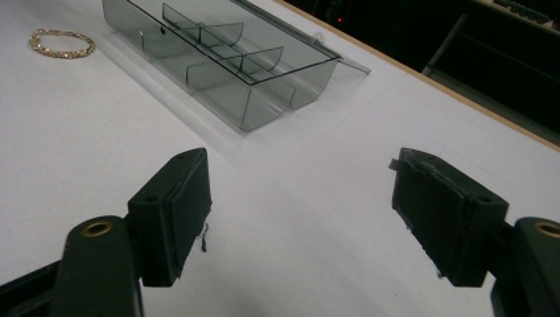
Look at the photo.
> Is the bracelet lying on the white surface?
Yes, it is.
> how far apart the spot at x=267, y=35 and the box at x=264, y=99
Use centimetres. Digits only.
13.1
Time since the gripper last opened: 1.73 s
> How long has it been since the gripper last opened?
It has been 1.73 s since the gripper last opened.
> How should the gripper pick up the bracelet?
Gently, pinching the chain without pulling hard.
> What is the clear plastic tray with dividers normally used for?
Sorting and storing small items.
> From the camera, how far is the box at x=264, y=99, in centimetres? Digits only.
20.5
